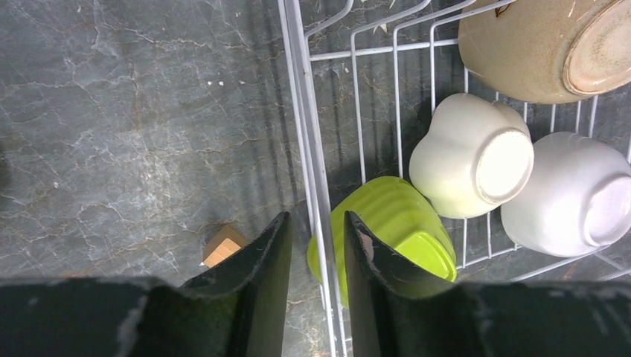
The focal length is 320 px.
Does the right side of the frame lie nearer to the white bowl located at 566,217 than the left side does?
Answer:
Yes.
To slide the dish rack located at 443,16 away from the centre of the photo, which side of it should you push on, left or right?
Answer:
Left.
